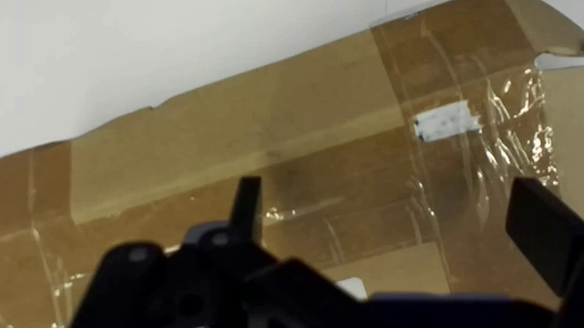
Please tell me the depth of the point at column 172, row 37 as seen from the camera.
[a] 24.8 in
[b] 11.6 in
Answer: [b] 11.6 in
Could you estimate how far the point at column 351, row 234 is from the camera?
[a] 2.7 in
[b] 1.6 in
[c] 7.8 in
[d] 4.6 in
Answer: [c] 7.8 in
Hey, which is nearer the camera, the point at column 48, row 58 or the point at column 317, row 220?
[a] the point at column 317, row 220
[b] the point at column 48, row 58
Answer: [a] the point at column 317, row 220
In this image, which is closer: the point at column 83, row 62 or the point at column 583, row 264?
[a] the point at column 583, row 264
[b] the point at column 83, row 62
Answer: [a] the point at column 583, row 264
Give me the depth of the point at column 96, row 214.
[a] 12.1 in
[b] 3.0 in
[c] 7.5 in
[d] 4.7 in
Answer: [c] 7.5 in
How far apart, point to point, are the point at column 96, row 214 and the point at column 317, row 220?
[a] 2.5 in
[b] 3.6 in
[c] 1.2 in
[d] 1.8 in
Answer: [b] 3.6 in
